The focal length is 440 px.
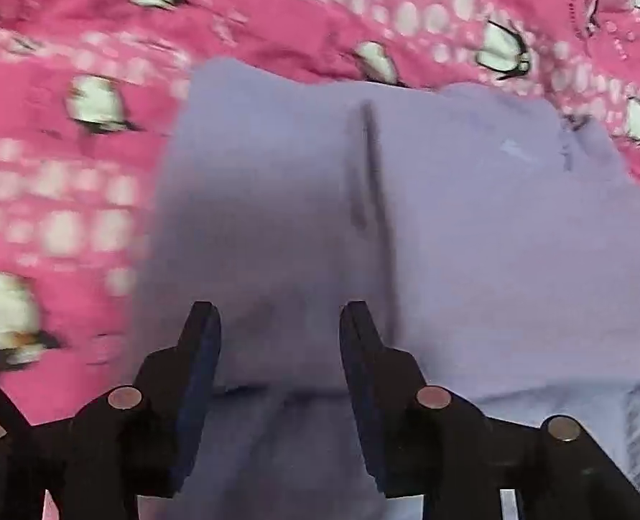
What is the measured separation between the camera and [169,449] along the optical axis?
0.241ft

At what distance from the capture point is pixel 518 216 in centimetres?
19.9

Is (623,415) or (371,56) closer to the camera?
(623,415)

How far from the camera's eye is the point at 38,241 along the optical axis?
168 millimetres

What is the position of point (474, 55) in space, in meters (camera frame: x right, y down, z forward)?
(0.121, -0.150, 0.295)

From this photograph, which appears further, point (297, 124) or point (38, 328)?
point (297, 124)

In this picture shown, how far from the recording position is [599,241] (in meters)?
0.21

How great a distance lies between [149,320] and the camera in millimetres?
142

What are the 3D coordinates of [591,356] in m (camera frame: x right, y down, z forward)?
(0.129, 0.050, 0.179)

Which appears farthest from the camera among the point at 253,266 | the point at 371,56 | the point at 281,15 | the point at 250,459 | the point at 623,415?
the point at 371,56

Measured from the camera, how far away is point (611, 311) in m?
0.20

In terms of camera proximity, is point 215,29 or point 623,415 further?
point 215,29

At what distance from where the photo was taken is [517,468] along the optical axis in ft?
0.24

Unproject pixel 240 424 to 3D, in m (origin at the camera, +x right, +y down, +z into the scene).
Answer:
(-0.025, 0.056, 0.139)

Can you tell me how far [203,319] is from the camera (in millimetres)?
109

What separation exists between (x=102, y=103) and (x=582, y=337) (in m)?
0.28

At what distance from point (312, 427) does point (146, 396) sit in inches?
3.10

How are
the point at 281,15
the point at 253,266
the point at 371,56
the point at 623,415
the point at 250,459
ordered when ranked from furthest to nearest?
the point at 371,56 > the point at 281,15 > the point at 623,415 > the point at 253,266 > the point at 250,459

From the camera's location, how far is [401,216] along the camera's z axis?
0.556 feet

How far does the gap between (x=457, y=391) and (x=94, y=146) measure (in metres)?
0.20

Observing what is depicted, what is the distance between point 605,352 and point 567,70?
0.23 m

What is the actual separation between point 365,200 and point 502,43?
0.21 metres

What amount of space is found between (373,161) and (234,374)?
0.340 feet
